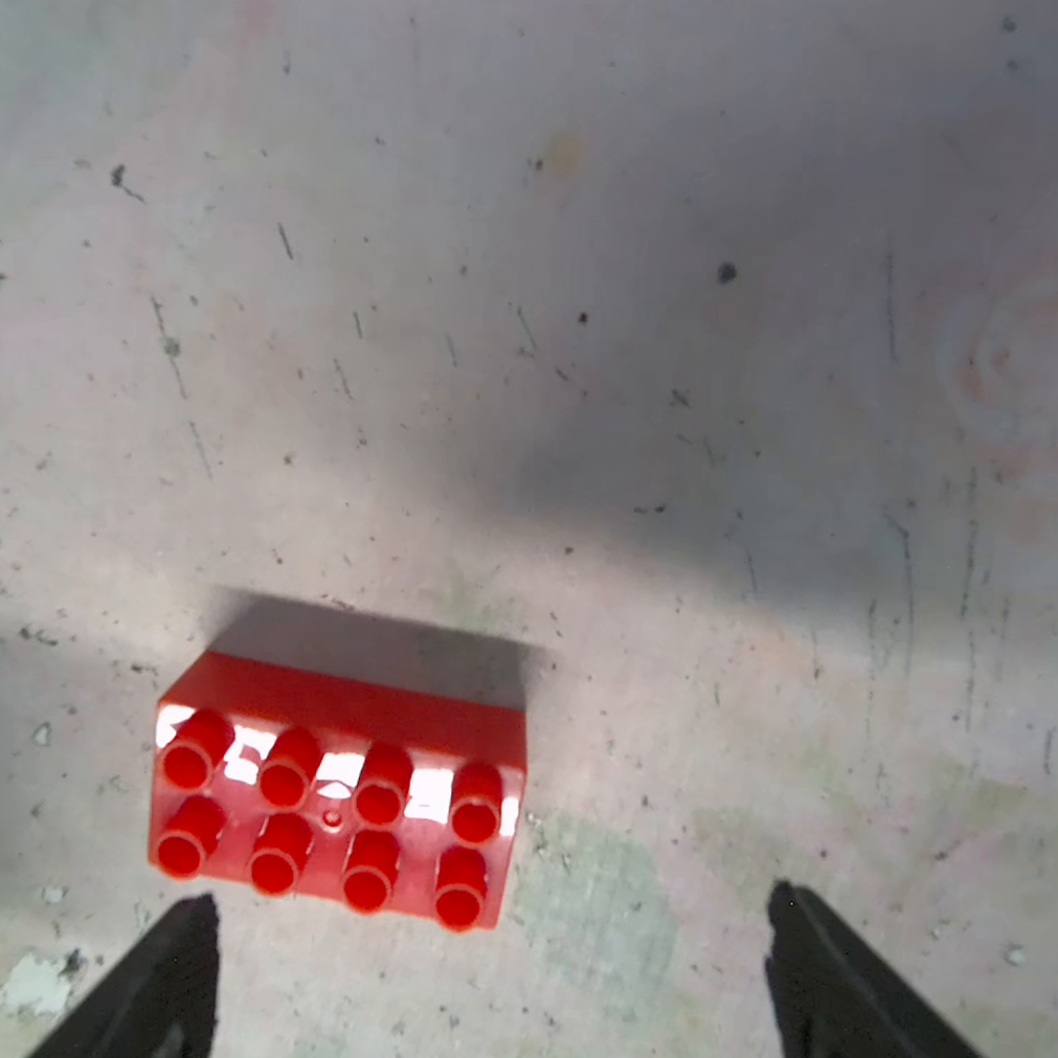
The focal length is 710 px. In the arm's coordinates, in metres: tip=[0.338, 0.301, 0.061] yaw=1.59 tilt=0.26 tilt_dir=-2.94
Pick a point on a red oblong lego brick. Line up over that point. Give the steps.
Red oblong lego brick: at (337, 805)
Spot straight below the gripper: (486, 812)
Offset right in the picture ≈ -0.026 m
Offset up in the picture ≈ -0.002 m
Picture right, in the arm's axes = (cos(yaw), sin(yaw)) = (cos(1.59), sin(1.59)) = (-0.019, 1.000)
Picture up, in the arm's axes = (-sin(yaw), cos(yaw)) = (-1.000, -0.019)
Move = offset right × picture right + offset up × picture up = -0.026 × (-0.019, 1.000) + (-0.002) × (-1.000, -0.019) = (0.002, -0.026) m
Goal = tip + move = (0.338, 0.301) + (0.002, -0.026) = (0.340, 0.275) m
Distance to move = √(0.002² + (-0.026)²) = 0.026 m
Lined up before the move (within 0.02 m)? 0.026 ≥ 0.02, so no
